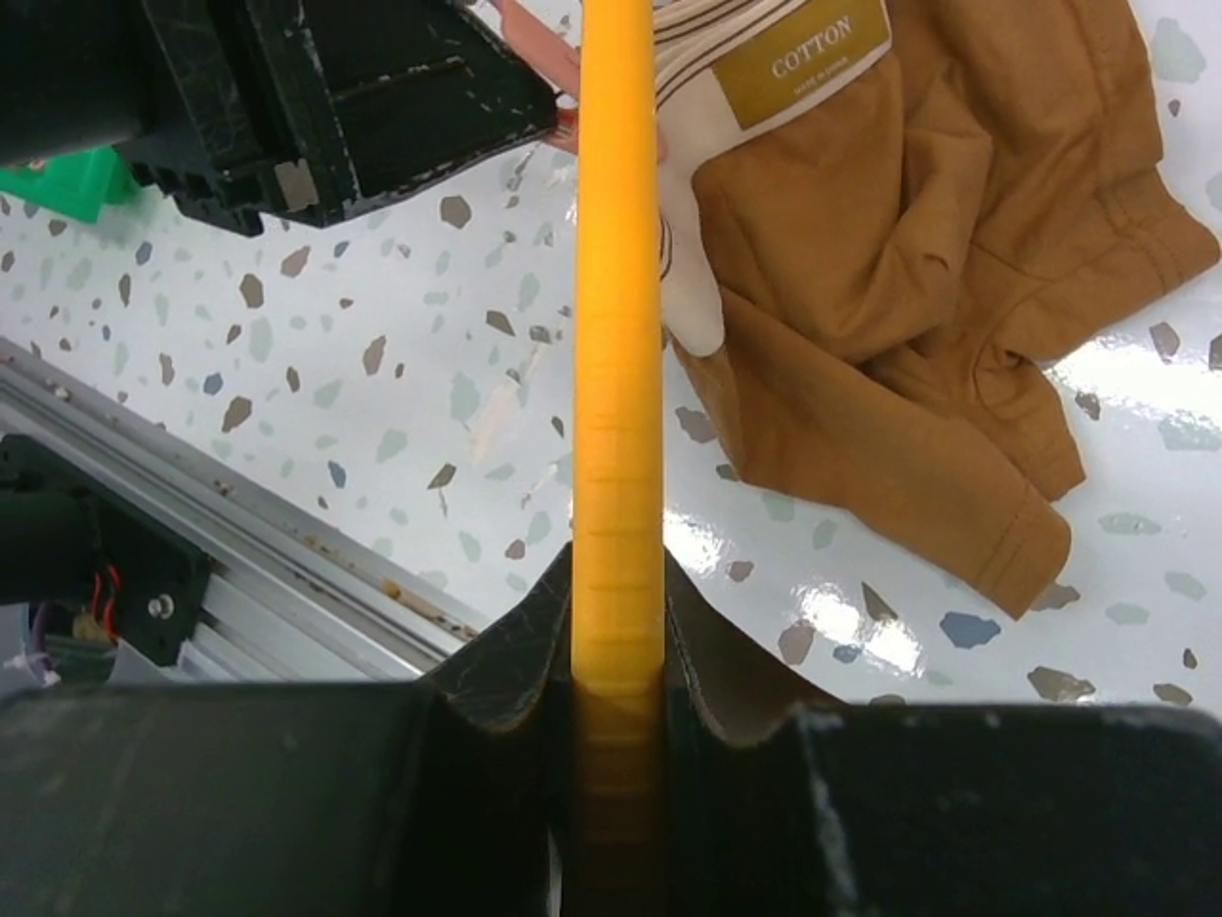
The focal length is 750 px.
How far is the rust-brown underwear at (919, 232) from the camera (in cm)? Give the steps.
Physical span ≈ 13.1 cm
Opposite edges: (745, 144), (1106, 327)
Span in pixels = √((1106 − 745)² + (327 − 144)²) = 405 px
Depth = focal length × physical span / span in pixels = 750 × 13.1 / 405 = 24.3 cm
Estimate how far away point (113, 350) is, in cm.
45.4
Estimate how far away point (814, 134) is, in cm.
24.7
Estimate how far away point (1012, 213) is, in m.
0.242
